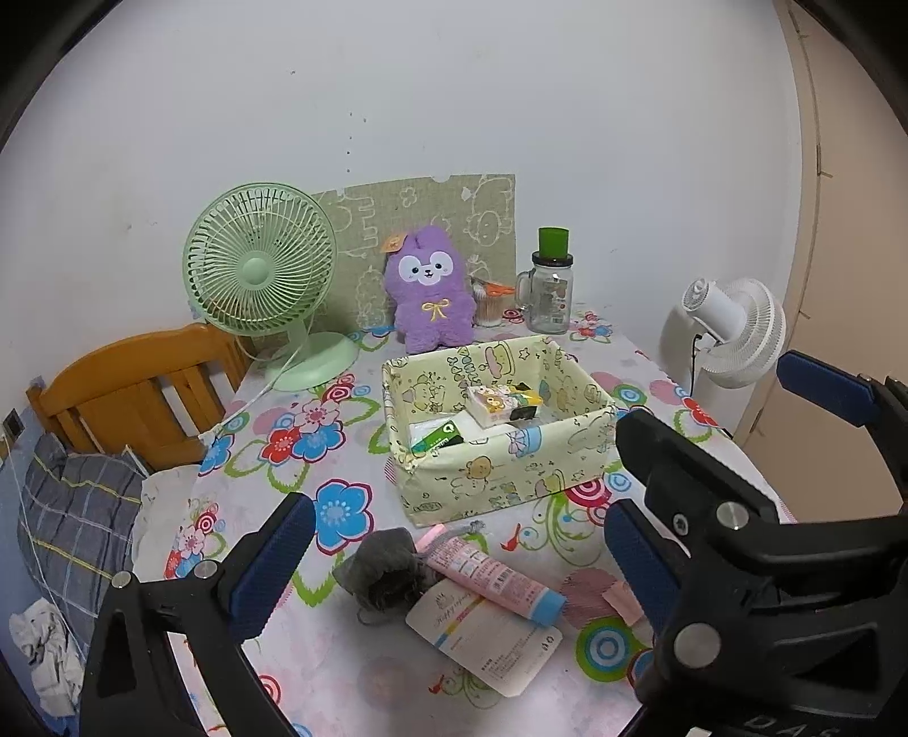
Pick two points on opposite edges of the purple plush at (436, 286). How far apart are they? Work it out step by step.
Actual size: about 13.3 cm
Edge pixels: (391, 299), (466, 279)
Apparent size = sqrt((466 - 391)^2 + (299 - 279)^2) = 78 px
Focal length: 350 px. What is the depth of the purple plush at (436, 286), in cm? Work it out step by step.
Depth = focal length * actual size / apparent size = 350 * 13.3 / 78 = 59.7 cm
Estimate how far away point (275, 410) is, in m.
0.48
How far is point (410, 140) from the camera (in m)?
0.49
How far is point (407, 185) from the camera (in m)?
0.54
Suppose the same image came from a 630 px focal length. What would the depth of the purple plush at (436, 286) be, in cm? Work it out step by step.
Depth = focal length * actual size / apparent size = 630 * 13.3 / 78 = 107.4 cm
